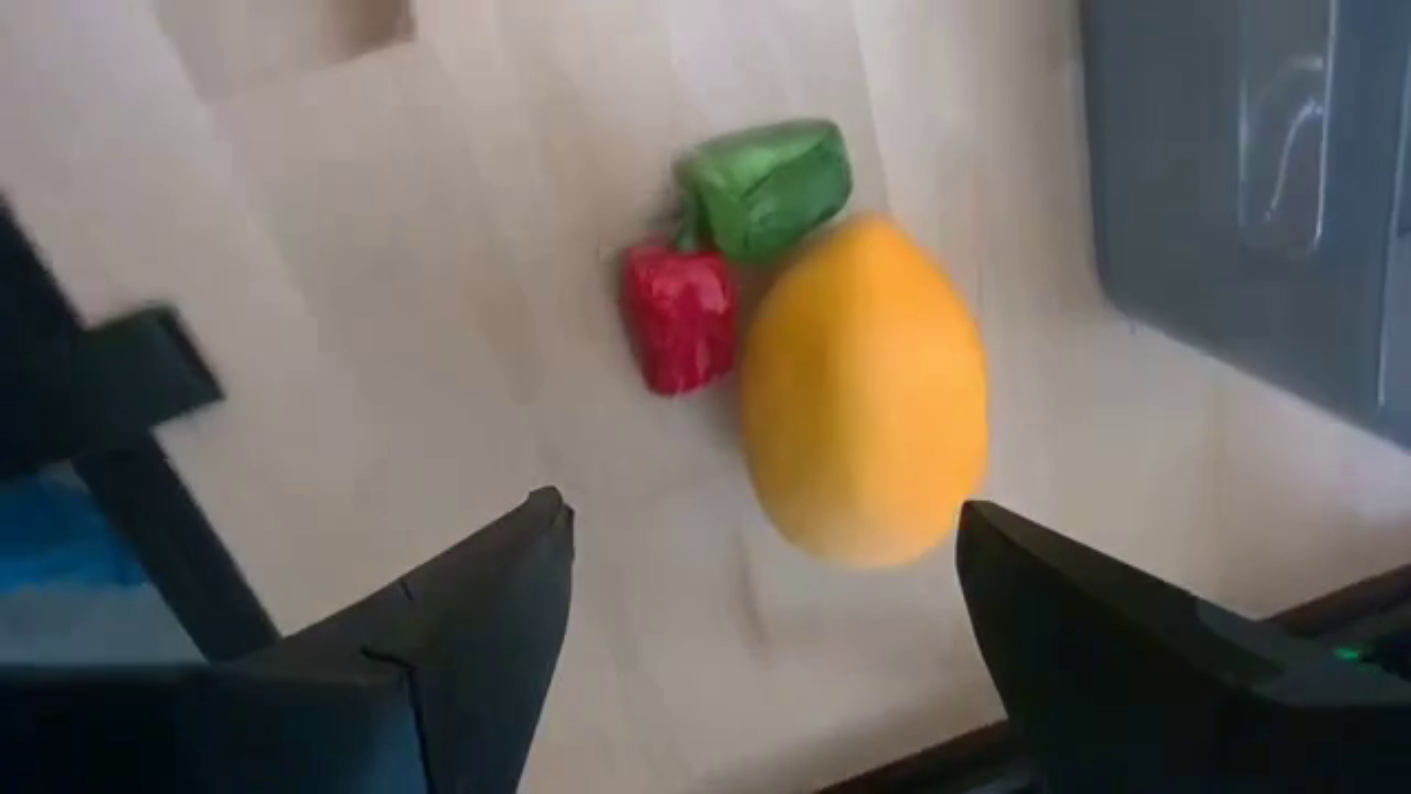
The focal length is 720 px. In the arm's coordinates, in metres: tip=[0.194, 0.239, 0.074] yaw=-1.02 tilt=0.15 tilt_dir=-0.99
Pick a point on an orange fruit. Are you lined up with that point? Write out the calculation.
Orange fruit: pixel (867, 395)
Where the gripper would land: (739, 432)
Gap right in the image ≈ 0.021 m
Gap up in the image ≈ 0.011 m
Image right, in the arm's axes = (cos(yaw), sin(yaw)) = (cos(-1.02), sin(-1.02)) = (0.523, -0.852)
Image up, in the arm's axes = (-sin(yaw), cos(yaw)) = (0.852, 0.523)
Move = gap right × image right + gap up × image up = 0.021 × (0.523, -0.852) + 0.011 × (0.852, 0.523) = (0.020, -0.012) m
Target = tip + move = (0.194, 0.239) + (0.020, -0.012) = (0.214, 0.227) m
Length of the move = √(0.020² + (-0.012)²) = 0.023 m
Lined up (within 0.02 m)? 0.023 ≥ 0.02, so no
